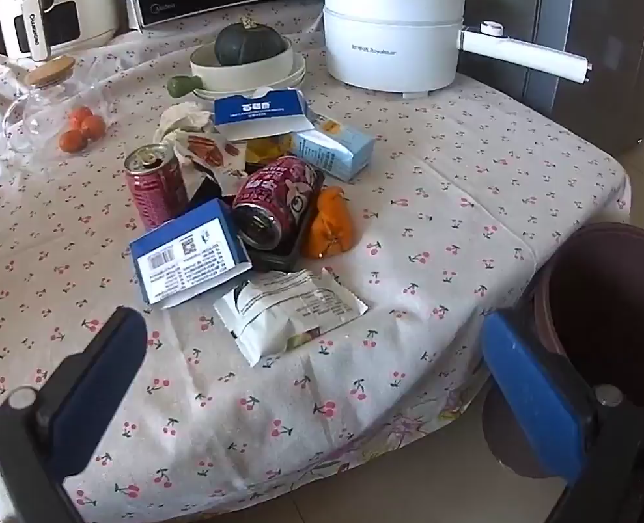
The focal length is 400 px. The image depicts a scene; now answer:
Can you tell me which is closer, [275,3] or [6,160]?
[6,160]

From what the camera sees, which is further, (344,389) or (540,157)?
(540,157)

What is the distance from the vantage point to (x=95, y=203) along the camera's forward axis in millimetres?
408

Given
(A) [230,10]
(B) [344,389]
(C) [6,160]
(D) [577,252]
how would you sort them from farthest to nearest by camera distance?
(A) [230,10] → (C) [6,160] → (D) [577,252] → (B) [344,389]

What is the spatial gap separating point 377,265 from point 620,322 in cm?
39.9

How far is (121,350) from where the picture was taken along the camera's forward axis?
9.5cm

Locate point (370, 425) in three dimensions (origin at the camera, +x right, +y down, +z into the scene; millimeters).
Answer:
(38, 129, 293)

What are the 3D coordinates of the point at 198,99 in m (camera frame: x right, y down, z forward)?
(-0.189, -0.243, 0.555)

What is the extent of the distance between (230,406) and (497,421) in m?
0.39

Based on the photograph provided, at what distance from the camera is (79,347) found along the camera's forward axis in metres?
0.28

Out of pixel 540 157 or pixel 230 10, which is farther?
pixel 230 10

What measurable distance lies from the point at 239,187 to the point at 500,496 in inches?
20.83

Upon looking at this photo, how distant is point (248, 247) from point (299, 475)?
0.24 meters

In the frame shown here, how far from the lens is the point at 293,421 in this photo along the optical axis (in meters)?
0.27

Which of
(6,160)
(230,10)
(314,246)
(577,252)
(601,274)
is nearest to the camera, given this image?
(314,246)

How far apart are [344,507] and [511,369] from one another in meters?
0.48

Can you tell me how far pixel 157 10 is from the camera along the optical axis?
0.50 m

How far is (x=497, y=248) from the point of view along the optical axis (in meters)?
0.33

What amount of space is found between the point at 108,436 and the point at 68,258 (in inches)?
7.93

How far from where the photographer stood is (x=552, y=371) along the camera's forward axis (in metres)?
0.08

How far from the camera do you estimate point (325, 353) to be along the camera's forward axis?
278 mm

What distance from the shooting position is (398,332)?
0.946 ft

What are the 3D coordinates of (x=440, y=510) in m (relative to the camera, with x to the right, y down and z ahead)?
(0.159, 0.347, 0.453)
